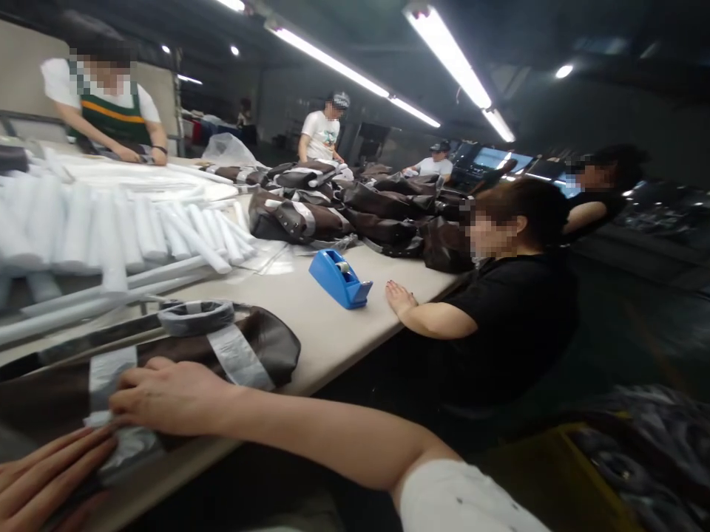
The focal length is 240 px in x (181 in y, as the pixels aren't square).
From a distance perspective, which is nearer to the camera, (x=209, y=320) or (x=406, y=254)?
(x=209, y=320)

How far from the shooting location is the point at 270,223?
0.76m

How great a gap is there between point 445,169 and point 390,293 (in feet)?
9.59

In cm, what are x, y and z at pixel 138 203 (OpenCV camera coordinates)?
(-53.2, -20.4, 55.9)

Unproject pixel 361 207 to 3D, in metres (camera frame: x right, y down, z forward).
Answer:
(0.029, -0.332, 1.020)

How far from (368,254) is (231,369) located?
2.324 ft

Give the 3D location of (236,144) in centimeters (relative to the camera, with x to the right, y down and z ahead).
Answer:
(-75.0, -102.4, 146.9)

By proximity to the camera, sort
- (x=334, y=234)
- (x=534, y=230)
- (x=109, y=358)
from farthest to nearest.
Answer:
1. (x=334, y=234)
2. (x=534, y=230)
3. (x=109, y=358)

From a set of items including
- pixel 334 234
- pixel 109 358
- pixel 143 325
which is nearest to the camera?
pixel 109 358

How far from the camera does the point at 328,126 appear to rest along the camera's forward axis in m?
2.15

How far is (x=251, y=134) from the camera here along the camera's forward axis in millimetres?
6836

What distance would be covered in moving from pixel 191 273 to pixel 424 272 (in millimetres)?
760

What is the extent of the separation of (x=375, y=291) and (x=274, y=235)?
1.358ft

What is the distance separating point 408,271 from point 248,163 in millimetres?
1460

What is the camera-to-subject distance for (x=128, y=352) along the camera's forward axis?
0.31 m

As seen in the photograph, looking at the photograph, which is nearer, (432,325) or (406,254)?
(432,325)

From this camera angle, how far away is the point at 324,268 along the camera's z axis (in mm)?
652

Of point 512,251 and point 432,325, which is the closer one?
point 432,325

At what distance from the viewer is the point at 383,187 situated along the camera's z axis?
1529 mm

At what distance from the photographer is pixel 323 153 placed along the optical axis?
2.30m

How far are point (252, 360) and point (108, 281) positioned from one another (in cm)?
31.3

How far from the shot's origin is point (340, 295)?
1.972 ft

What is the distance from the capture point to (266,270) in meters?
0.63
